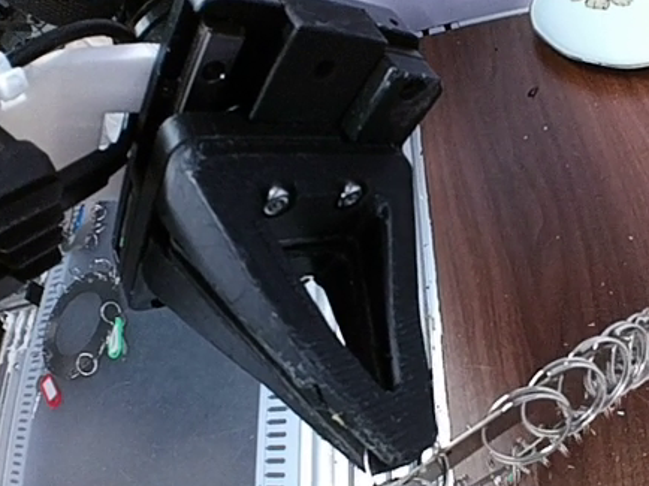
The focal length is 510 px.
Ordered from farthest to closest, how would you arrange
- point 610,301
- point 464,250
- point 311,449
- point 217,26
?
point 464,250 → point 311,449 → point 610,301 → point 217,26

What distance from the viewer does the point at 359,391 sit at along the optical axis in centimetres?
10.1

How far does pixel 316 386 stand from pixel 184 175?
0.166 feet

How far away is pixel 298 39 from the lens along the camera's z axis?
0.10 m

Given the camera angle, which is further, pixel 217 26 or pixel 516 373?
pixel 516 373

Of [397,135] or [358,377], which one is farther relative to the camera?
[397,135]

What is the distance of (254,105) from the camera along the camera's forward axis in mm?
114

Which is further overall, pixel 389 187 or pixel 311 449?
pixel 311 449

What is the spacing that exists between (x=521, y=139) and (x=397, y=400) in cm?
40.1

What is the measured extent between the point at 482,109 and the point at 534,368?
26.9cm

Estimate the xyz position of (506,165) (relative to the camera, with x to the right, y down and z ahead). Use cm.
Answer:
(16.4, -7.2, 43.8)

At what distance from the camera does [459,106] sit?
497mm

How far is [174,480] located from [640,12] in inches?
26.95

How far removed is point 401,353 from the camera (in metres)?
0.11

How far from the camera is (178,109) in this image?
11.6 cm

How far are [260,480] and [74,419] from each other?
0.26 metres

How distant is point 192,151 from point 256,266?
2.7cm

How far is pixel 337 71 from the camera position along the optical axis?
114mm

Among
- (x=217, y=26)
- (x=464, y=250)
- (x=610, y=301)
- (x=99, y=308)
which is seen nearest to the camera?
(x=217, y=26)

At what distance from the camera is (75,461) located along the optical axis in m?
0.46

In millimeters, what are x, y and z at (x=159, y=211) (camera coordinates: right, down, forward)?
(-38, -7, 113)

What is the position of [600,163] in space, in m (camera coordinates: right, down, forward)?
(0.240, -0.072, 0.397)

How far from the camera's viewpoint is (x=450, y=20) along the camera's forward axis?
61.5 centimetres
